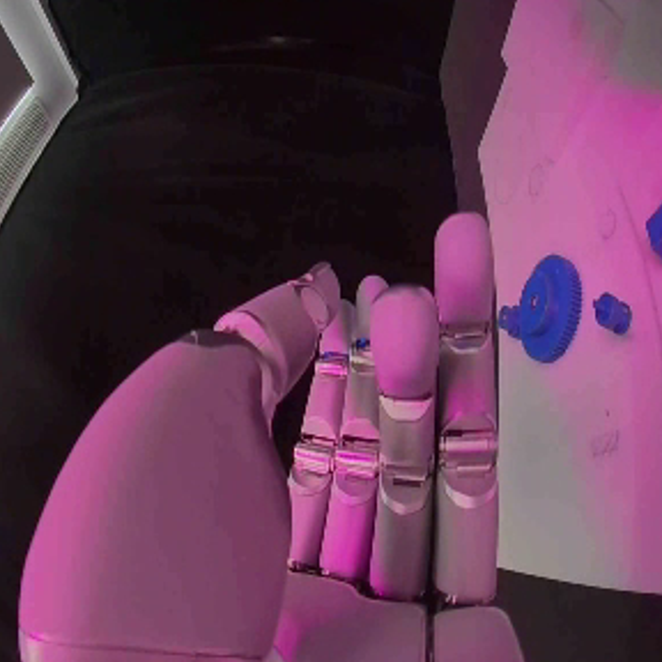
> In this photo, does the spot at (231, 297) lie less than 140 cm from the point the shot was taken from?
Yes.
> Estimate the distance between the camera and the spot at (520, 247).
25.6 cm.
> I'd like the distance from the camera to the spot at (212, 134).
82.9 cm.
> Please tell me whether the spot at (185, 185) or the spot at (509, 288) is farther from the camera.
The spot at (185, 185).
